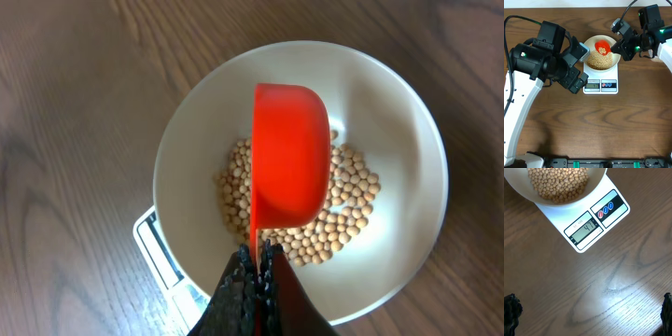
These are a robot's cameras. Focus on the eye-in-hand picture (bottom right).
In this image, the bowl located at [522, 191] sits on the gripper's left.
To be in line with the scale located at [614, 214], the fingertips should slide 4.8 centimeters to the right.
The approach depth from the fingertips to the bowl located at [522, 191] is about 18.1 centimeters.
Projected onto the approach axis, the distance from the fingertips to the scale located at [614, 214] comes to 25.9 centimeters.
